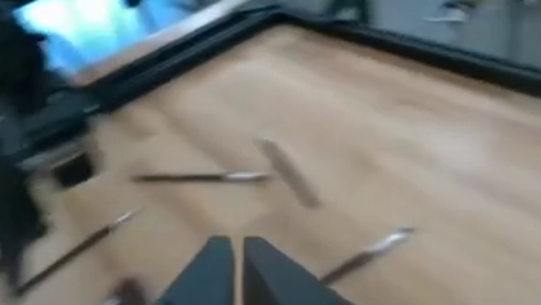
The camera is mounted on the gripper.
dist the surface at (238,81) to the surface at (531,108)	31 centimetres.
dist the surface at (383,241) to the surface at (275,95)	25 centimetres.
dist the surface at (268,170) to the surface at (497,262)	20 centimetres.
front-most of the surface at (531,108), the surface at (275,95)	The surface at (531,108).
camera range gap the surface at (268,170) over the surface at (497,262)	12 centimetres.
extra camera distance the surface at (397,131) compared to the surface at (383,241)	10 centimetres.
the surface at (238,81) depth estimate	62 centimetres.
